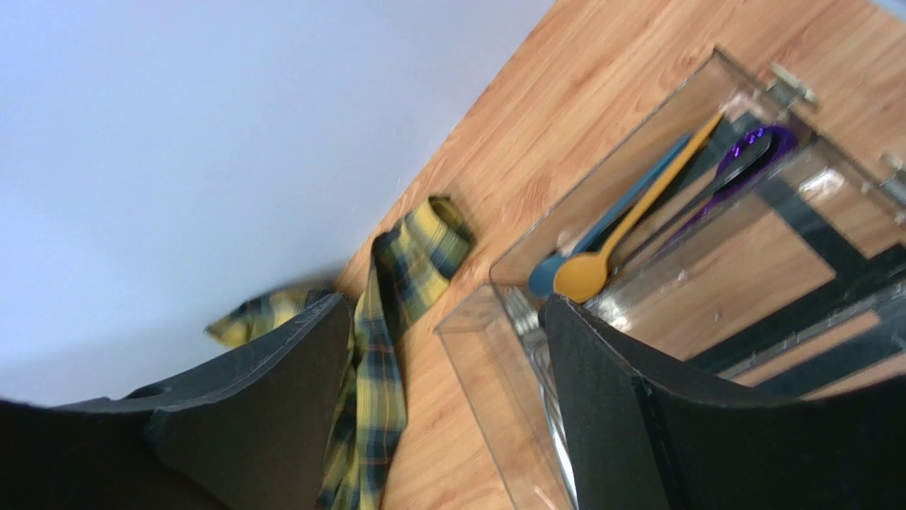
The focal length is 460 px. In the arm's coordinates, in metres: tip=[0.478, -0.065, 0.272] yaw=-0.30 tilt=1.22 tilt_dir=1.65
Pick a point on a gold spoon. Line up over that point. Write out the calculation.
Gold spoon: pixel (580, 278)
Going straight down, the gripper lands at: (704, 320)
Offset right in the picture ≈ -0.078 m
Offset up in the picture ≈ 0.035 m
Picture right, in the arm's axes = (cos(yaw), sin(yaw)) = (cos(-0.30), sin(-0.30)) = (0.955, -0.296)
Picture up, in the arm's axes = (-sin(yaw), cos(yaw)) = (0.296, 0.955)
Move = offset right · picture right + offset up · picture up = -0.078 · (0.955, -0.296) + 0.035 · (0.296, 0.955) = (-0.064, 0.057) m
New position = tip + move = (0.478, -0.065) + (-0.064, 0.057) = (0.414, -0.008) m
Length of the move = √((-0.064)² + 0.057²) = 0.086 m
Lined up before moving (within 0.02 m)? 0.086 ≥ 0.02, so no
